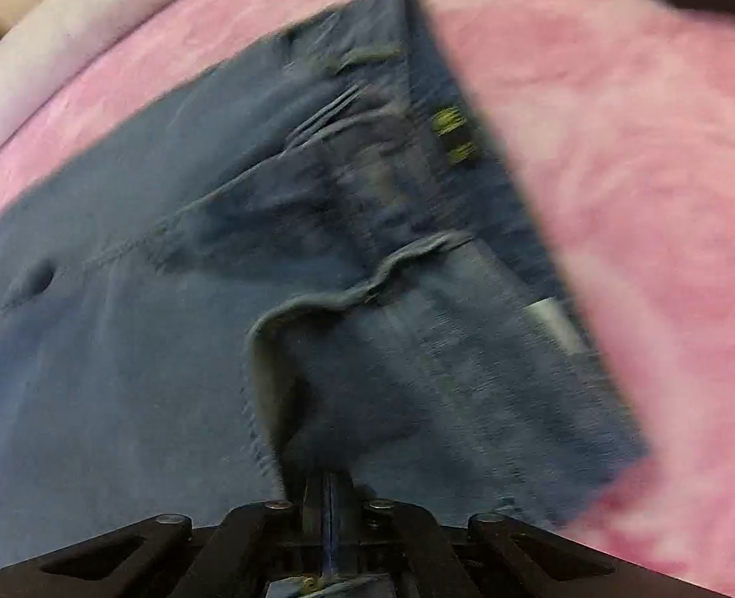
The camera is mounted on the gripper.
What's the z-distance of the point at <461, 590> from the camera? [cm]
Roughly 6.0cm.

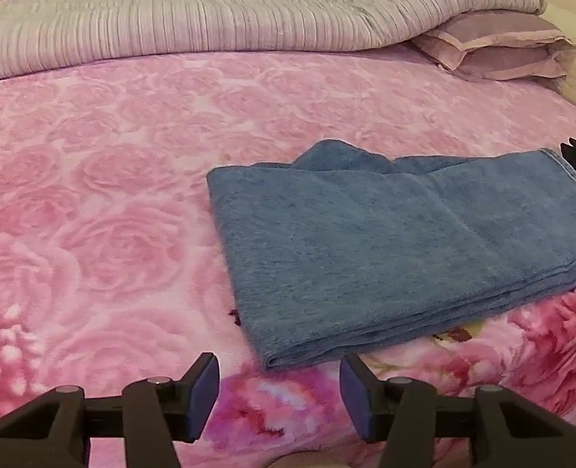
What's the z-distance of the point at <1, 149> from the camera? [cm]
Roughly 49.3cm.

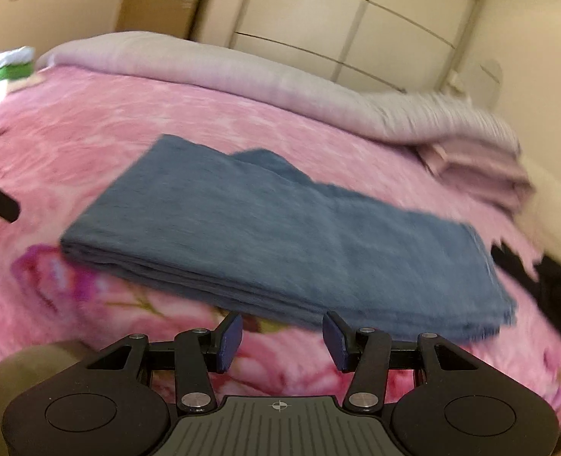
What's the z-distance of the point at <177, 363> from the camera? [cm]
Roughly 6.8cm.

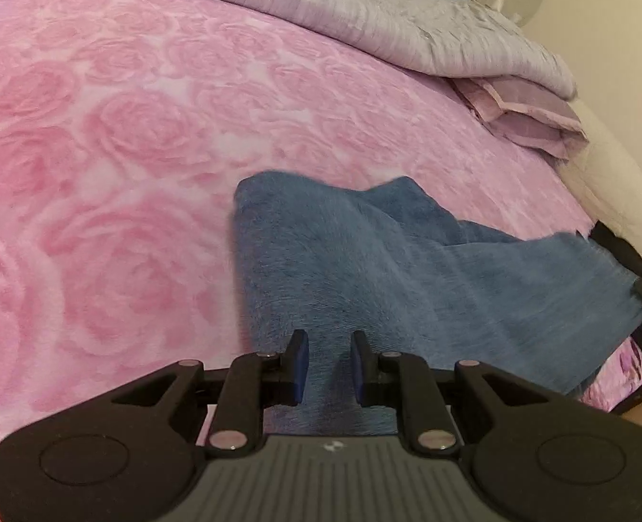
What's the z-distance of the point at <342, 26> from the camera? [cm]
Roughly 65.2cm.

